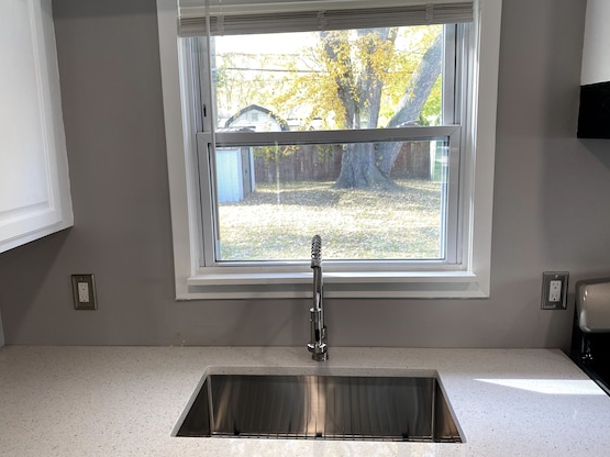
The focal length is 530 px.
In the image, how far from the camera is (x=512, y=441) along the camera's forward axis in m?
1.21

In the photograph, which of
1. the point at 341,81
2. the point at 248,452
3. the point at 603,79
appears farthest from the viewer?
the point at 341,81

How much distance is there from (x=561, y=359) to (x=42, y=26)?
6.08 ft

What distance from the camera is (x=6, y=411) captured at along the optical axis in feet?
4.49

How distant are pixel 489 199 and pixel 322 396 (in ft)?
2.60

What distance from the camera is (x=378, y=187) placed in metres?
1.76

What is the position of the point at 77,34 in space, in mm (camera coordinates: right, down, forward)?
(-706, -602, 1650)

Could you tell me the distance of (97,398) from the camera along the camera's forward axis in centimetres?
143

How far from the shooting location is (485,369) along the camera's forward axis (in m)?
1.57

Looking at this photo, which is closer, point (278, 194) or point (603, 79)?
point (603, 79)

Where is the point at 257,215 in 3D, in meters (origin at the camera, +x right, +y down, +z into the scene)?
(-0.16, -0.04, 1.80)

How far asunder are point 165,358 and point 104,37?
1.03m

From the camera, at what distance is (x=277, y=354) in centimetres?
171

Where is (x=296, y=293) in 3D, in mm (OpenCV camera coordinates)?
(-29, 215, 1742)

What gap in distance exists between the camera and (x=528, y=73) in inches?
62.3

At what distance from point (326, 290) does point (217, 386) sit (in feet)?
1.51

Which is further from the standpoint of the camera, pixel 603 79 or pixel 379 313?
pixel 379 313

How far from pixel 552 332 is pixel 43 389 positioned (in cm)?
156

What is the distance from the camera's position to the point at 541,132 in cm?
160

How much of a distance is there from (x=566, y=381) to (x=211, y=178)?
1.24 m

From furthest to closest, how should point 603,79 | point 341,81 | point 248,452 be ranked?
1. point 341,81
2. point 603,79
3. point 248,452

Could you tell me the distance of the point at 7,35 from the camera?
1.37 meters
